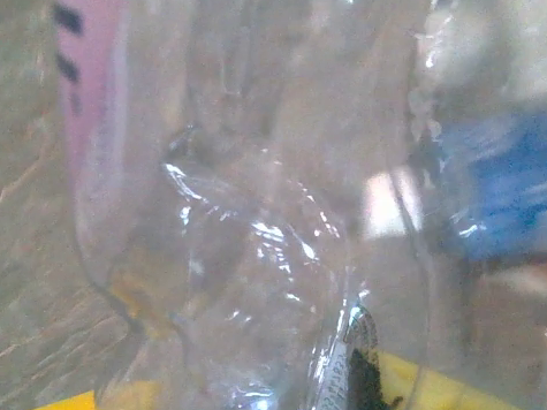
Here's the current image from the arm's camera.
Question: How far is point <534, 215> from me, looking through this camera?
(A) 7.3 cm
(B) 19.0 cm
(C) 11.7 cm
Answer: (B) 19.0 cm

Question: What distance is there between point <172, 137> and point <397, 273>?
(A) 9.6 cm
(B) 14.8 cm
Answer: (B) 14.8 cm

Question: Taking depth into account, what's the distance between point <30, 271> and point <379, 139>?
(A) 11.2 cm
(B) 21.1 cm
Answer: (B) 21.1 cm

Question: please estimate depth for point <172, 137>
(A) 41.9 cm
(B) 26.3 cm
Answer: (B) 26.3 cm

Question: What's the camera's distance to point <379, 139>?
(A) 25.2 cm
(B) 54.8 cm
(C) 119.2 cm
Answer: (A) 25.2 cm

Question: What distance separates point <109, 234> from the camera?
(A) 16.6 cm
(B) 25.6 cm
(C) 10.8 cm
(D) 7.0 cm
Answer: (B) 25.6 cm

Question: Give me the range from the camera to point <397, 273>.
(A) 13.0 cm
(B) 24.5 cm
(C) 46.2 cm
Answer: (B) 24.5 cm

